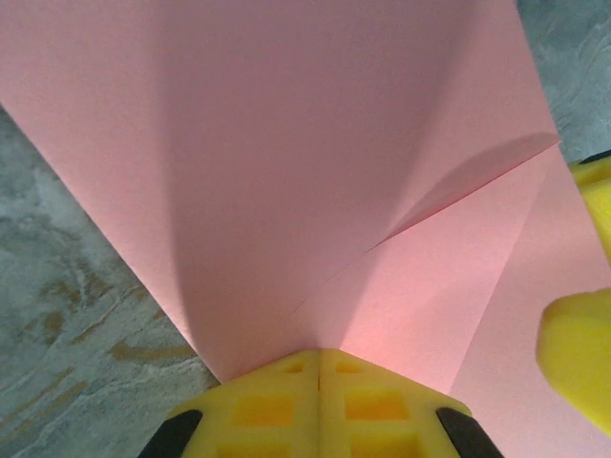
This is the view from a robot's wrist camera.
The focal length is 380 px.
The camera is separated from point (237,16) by 6.2 cm.
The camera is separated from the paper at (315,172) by 7.8 cm.
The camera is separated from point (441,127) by 9.5 cm.
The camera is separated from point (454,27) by 8.9 cm.
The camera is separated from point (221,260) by 7.2 cm.
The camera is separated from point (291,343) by 8.7 cm.
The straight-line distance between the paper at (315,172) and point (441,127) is 3.9 cm.
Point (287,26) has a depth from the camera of 6.7 cm.
